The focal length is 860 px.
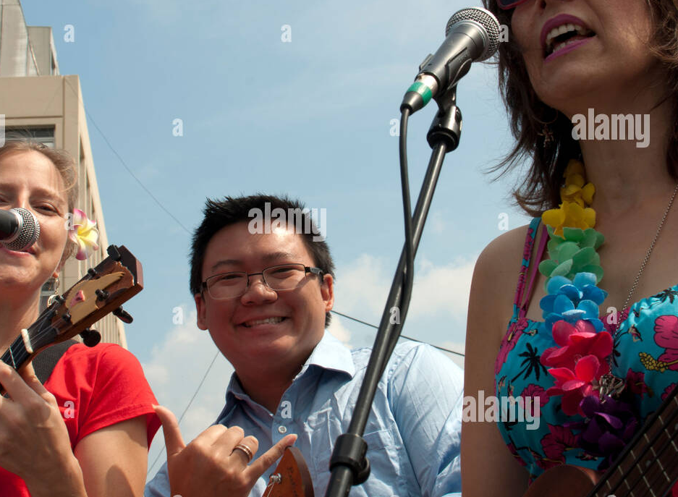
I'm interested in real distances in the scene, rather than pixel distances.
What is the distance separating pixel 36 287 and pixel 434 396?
1.51 m

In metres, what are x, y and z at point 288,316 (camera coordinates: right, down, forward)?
(-0.21, 0.28, 3.50)

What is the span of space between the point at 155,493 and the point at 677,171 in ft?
7.07

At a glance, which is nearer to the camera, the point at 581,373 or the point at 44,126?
the point at 581,373

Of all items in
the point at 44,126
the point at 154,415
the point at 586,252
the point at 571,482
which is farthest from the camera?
the point at 44,126

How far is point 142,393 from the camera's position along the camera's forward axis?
2763mm

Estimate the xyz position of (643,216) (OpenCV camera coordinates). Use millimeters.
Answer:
(763, -80, 2200)

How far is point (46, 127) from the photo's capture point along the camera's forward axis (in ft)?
61.5

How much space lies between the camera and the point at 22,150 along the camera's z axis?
335cm

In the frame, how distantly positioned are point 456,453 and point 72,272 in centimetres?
1508

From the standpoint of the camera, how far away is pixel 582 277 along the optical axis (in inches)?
83.7

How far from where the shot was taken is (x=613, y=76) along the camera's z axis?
2.15m

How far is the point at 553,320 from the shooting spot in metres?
2.09

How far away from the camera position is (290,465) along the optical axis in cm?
221

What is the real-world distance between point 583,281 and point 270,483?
3.21 ft

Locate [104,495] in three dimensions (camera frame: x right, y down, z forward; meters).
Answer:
(-0.69, 0.73, 2.48)

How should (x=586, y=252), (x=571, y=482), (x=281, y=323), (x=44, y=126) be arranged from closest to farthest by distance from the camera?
(x=571, y=482) < (x=586, y=252) < (x=281, y=323) < (x=44, y=126)

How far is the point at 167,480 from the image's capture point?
327 centimetres

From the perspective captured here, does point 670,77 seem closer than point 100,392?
Yes

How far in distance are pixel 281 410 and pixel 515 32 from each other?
164cm

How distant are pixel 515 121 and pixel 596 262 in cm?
61

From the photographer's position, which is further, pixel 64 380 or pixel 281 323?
pixel 281 323

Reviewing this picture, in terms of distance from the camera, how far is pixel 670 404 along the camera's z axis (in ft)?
5.54
